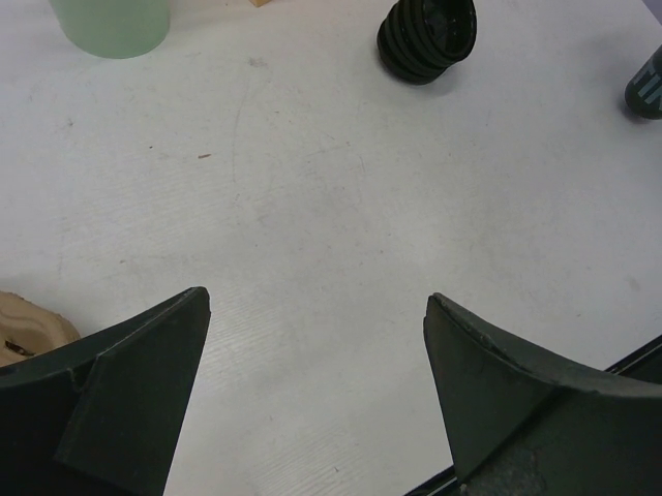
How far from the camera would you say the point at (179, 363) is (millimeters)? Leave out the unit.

123

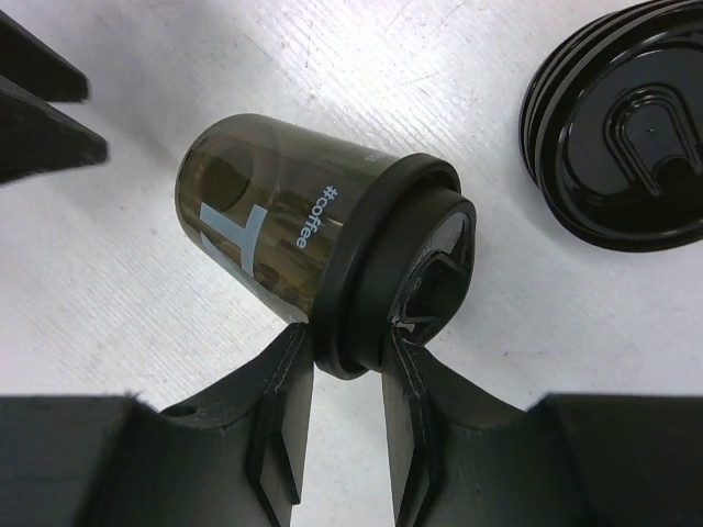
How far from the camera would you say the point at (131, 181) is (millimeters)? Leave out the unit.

253

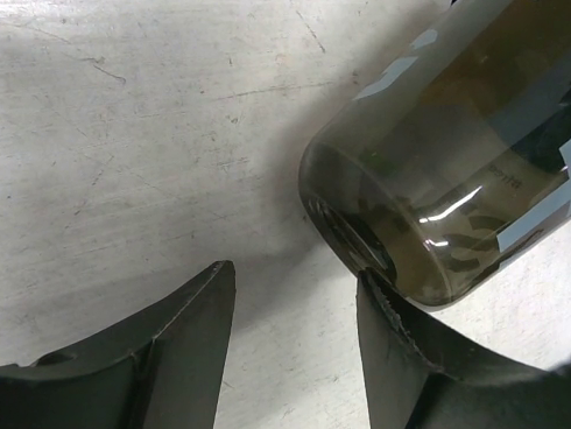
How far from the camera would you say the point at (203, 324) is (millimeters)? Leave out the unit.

113

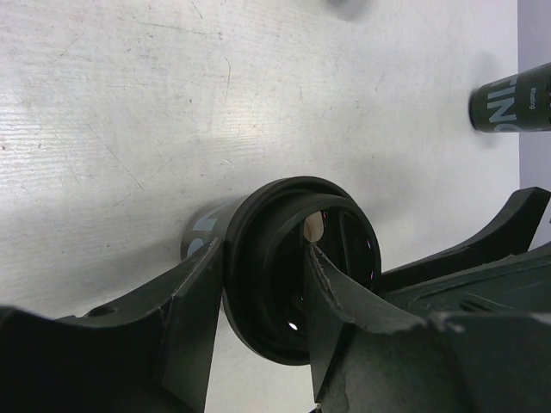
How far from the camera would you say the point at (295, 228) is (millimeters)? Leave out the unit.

142

